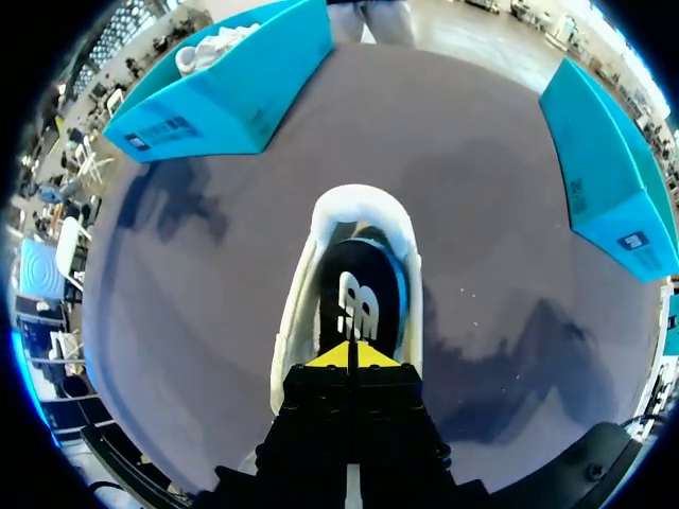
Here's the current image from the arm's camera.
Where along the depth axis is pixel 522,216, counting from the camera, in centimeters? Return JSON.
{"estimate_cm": 19.9}
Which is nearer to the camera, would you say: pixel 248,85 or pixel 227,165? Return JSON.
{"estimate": "pixel 248,85"}
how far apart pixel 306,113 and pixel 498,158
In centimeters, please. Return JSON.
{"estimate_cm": 25.4}
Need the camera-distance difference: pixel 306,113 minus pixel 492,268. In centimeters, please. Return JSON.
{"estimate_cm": 5.3}
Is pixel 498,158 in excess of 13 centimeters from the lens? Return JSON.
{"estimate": true}
